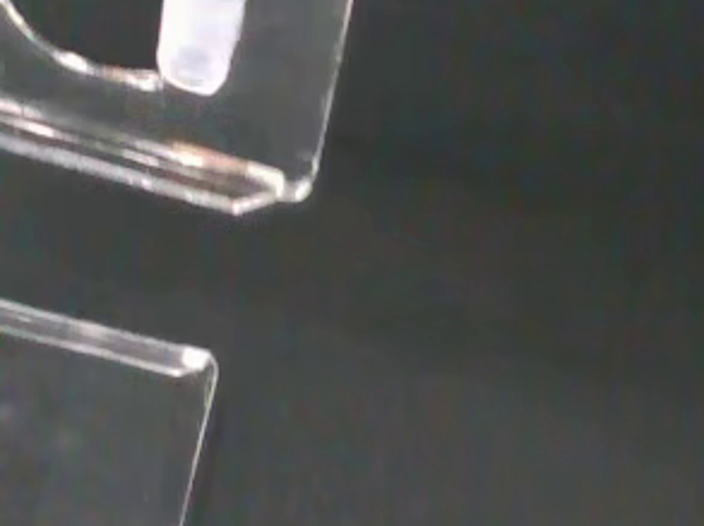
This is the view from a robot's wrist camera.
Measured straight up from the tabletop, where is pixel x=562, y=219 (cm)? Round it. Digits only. 0
